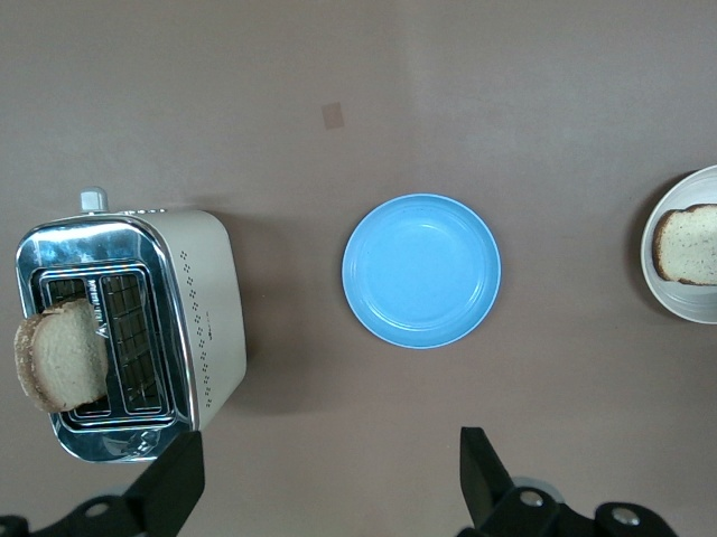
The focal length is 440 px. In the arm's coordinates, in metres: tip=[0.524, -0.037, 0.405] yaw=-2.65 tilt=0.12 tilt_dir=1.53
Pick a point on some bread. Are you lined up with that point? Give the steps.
Bread: at (61, 355)
Going straight down, the gripper lands at: (372, 262)
Error right in the image ~ -0.278 m
Error up in the image ~ -0.049 m
Image right, in the arm's axes = (cos(yaw), sin(yaw)) = (cos(-2.65), sin(-2.65)) = (-0.882, -0.472)
Image up, in the arm's axes = (-sin(yaw), cos(yaw)) = (0.472, -0.882)
Move = error right * image right + error up * image up = -0.278 * (-0.882, -0.472) + (-0.049) * (0.472, -0.882) = (0.222, 0.174) m
New position = tip + move = (0.524, -0.037) + (0.222, 0.174) = (0.746, 0.137) m
Length of the move = sqrt(0.222**2 + 0.174**2) = 0.282 m
Lined up (within 0.02 m)? 0.282 >= 0.02, so no
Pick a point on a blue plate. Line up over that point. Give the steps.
Blue plate: at (421, 257)
Going straight down, the gripper lands at: (372, 262)
Error right in the image ~ 0.063 m
Error up in the image ~ 0.005 m
Image right, in the arm's axes = (cos(yaw), sin(yaw)) = (cos(-2.65), sin(-2.65)) = (-0.882, -0.472)
Image up, in the arm's axes = (-sin(yaw), cos(yaw)) = (0.472, -0.882)
Move = error right * image right + error up * image up = 0.063 * (-0.882, -0.472) + 0.005 * (0.472, -0.882) = (-0.053, -0.034) m
New position = tip + move = (0.524, -0.037) + (-0.053, -0.034) = (0.471, -0.071) m
Length of the move = sqrt((-0.053)**2 + (-0.034)**2) = 0.063 m
Lined up already (within 0.02 m)? 0.063 >= 0.02, so no
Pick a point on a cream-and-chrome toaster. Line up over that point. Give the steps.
Cream-and-chrome toaster: at (155, 273)
Going straight down, the gripper lands at: (372, 262)
Error right in the image ~ -0.194 m
Error up in the image ~ 0.021 m, after correcting for the viewing angle (in raw pixels, the point is below the landing spot)
Image right, in the arm's axes = (cos(yaw), sin(yaw)) = (cos(-2.65), sin(-2.65)) = (-0.882, -0.472)
Image up, in the arm's axes = (-sin(yaw), cos(yaw)) = (0.472, -0.882)
Move = error right * image right + error up * image up = -0.194 * (-0.882, -0.472) + 0.021 * (0.472, -0.882) = (0.181, 0.073) m
New position = tip + move = (0.524, -0.037) + (0.181, 0.073) = (0.705, 0.036) m
Length of the move = sqrt(0.181**2 + 0.073**2) = 0.195 m
Lined up already (within 0.02 m)? 0.195 >= 0.02, so no
